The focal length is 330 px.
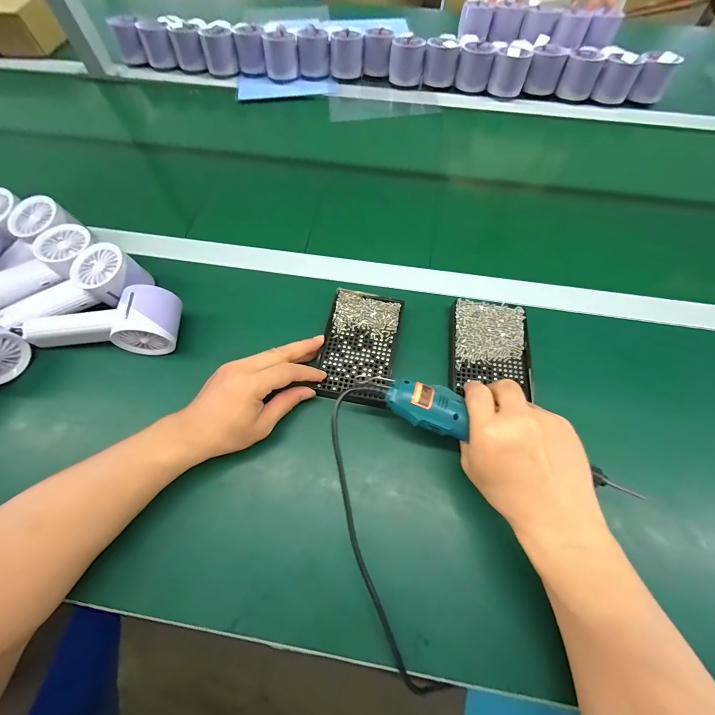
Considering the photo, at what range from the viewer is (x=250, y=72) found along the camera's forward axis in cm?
67.4

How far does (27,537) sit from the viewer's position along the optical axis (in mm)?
266

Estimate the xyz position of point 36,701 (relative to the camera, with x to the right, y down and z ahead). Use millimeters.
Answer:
(-547, 586, 563)

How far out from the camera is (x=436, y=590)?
30.3cm

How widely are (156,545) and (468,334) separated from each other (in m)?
0.395

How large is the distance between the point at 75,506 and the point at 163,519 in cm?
7.4

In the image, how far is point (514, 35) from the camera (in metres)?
0.729

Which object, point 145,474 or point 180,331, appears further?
point 180,331

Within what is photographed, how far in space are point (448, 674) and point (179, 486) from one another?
295 mm

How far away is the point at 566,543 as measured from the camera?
23.6cm

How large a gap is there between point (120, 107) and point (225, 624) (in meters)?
1.056

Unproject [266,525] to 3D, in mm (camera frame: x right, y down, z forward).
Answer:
(-92, 170, 334)

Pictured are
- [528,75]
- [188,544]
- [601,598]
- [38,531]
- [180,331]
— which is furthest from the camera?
[528,75]

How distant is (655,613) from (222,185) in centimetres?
96.7

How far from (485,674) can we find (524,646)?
0.041 meters

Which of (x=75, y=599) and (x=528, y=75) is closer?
(x=75, y=599)

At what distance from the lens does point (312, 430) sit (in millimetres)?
363

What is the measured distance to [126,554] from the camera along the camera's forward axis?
0.312 metres

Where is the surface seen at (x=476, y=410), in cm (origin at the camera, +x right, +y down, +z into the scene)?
(10.2, 4.6, 28.4)

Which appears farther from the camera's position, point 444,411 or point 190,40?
point 190,40

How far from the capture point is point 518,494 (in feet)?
0.835

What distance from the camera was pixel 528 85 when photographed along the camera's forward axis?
0.639m

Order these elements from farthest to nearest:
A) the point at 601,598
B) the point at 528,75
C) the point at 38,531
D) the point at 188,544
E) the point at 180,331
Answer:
the point at 528,75 → the point at 180,331 → the point at 188,544 → the point at 38,531 → the point at 601,598
